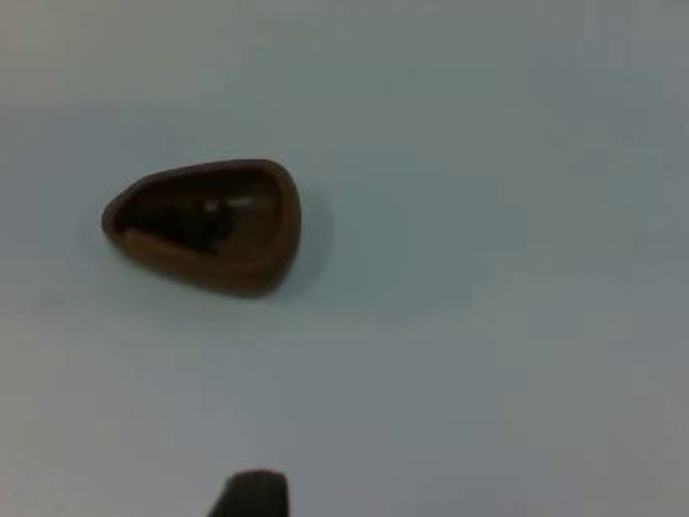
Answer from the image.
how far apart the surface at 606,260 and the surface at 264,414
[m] 0.19
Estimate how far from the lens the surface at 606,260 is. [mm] 507
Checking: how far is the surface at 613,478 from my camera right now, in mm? 430
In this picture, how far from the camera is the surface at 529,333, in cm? 48
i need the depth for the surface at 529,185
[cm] 54
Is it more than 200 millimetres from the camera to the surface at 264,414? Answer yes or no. Yes
